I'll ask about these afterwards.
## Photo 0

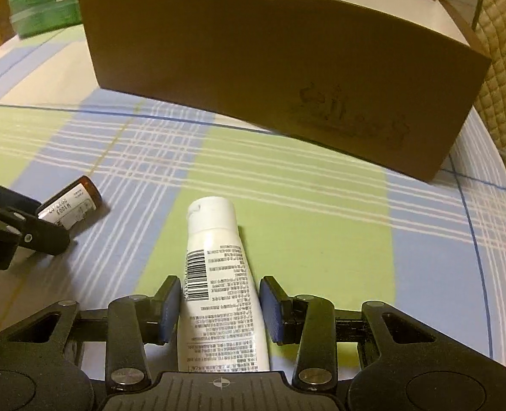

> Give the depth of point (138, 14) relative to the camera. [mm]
220
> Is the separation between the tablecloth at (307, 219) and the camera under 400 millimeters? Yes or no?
Yes.
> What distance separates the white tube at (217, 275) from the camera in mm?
136
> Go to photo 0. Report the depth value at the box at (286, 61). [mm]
213
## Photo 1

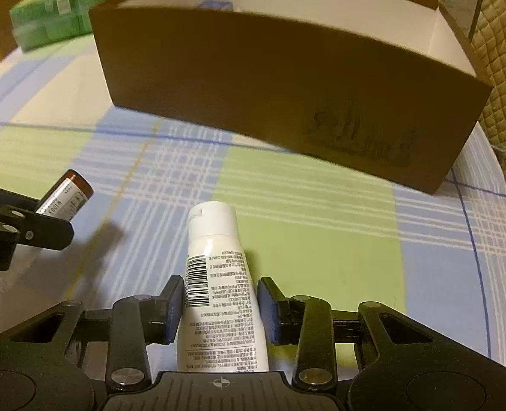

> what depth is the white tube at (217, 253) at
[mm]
141
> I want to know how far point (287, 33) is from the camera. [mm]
199
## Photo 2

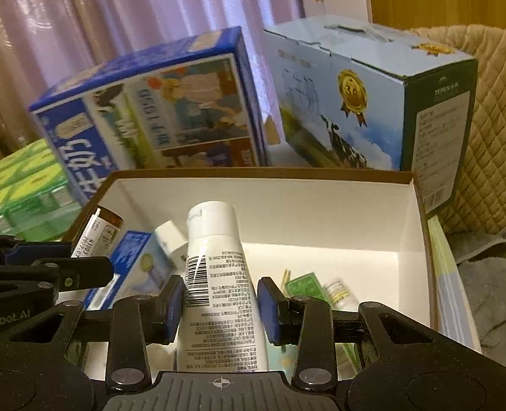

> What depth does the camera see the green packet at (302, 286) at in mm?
280
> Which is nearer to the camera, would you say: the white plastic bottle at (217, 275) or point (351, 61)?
white plastic bottle at (217, 275)
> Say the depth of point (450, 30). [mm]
350
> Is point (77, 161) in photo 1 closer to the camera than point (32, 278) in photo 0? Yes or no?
No.
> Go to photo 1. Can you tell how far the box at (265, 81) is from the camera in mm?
238
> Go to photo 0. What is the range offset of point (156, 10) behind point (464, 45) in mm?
64
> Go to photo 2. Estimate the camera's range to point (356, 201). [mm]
309
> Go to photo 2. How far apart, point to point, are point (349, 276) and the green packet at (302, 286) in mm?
88
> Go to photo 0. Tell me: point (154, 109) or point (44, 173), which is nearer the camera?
point (44, 173)
